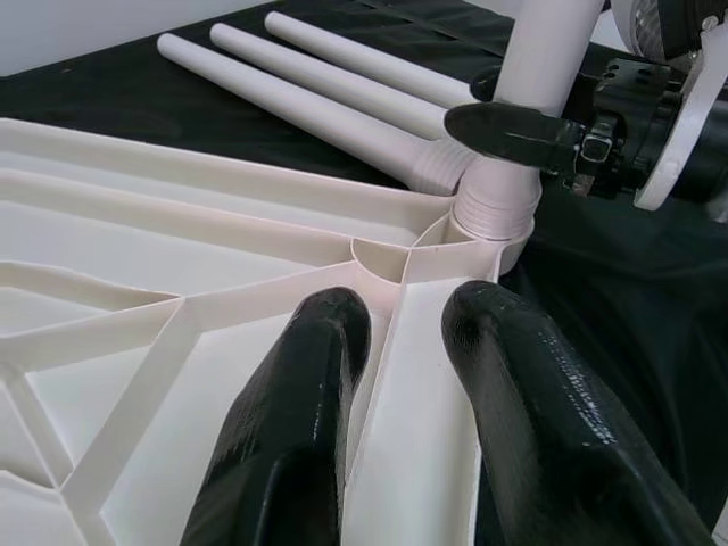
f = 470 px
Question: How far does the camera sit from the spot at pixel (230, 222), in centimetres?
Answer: Close to 27.3 centimetres.

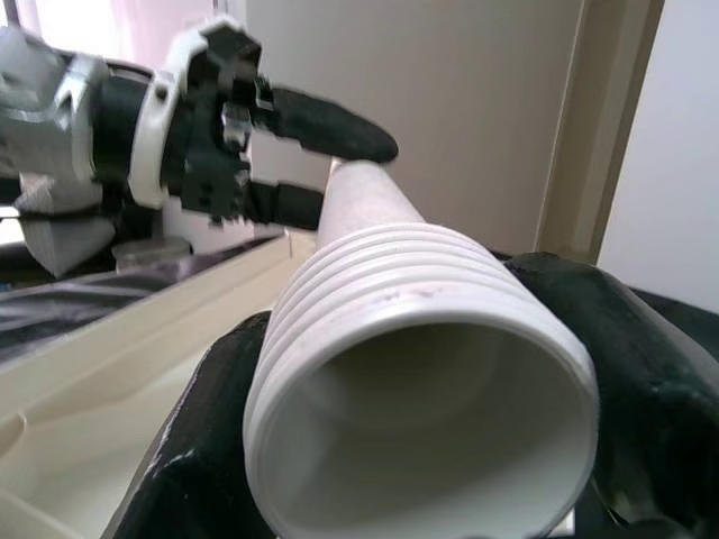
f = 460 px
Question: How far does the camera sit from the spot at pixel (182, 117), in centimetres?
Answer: Close to 18.2 centimetres.

